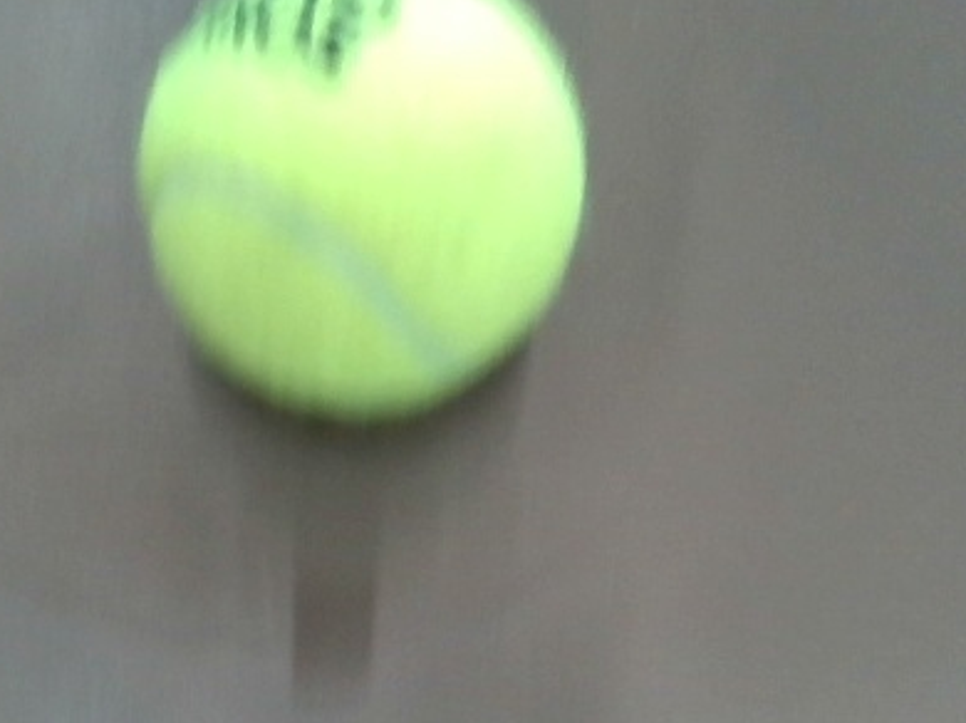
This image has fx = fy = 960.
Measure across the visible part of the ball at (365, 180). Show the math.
Actual span ≈ 6.8 cm
Edges: (203, 4), (519, 346)
Apparent span = √((519 − 203)² + (346 − 4)²) = 466 px
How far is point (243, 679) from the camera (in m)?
0.178
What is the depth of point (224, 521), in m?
0.174
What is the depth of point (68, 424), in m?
0.168
